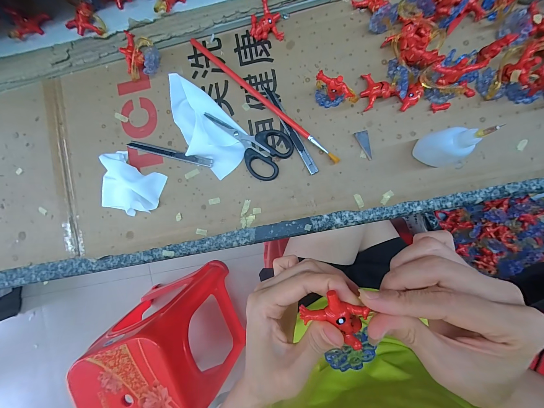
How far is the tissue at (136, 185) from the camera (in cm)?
31.4
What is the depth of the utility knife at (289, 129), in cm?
30.6
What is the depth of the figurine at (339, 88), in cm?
28.4
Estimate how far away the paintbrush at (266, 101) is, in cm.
30.7
